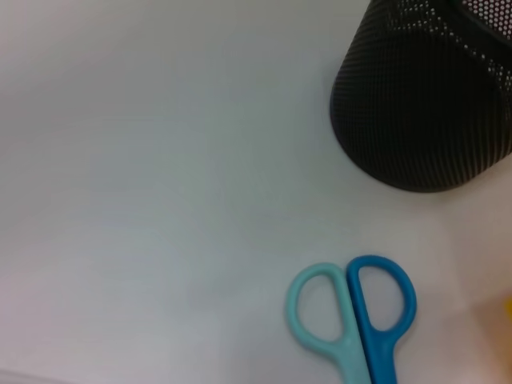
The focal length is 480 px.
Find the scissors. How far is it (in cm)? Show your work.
Location: (362, 340)
Endpoints: (286, 319), (413, 319)
Apparent span = 413 − 286 = 127 px
True span ≈ 5.0 cm
Depth = focal length × true span / apparent span = 480 × 5.0 / 127 = 18.9 cm
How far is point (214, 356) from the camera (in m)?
0.187
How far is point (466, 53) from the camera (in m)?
0.141
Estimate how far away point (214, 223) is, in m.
0.202
